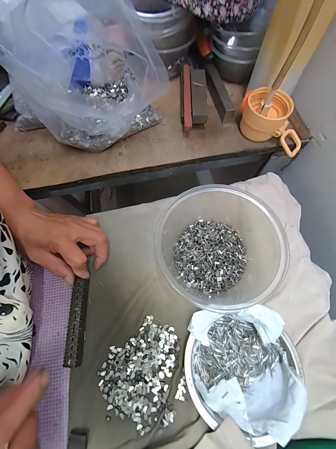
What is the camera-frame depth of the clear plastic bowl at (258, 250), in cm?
24.1
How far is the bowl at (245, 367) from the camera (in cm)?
21.2
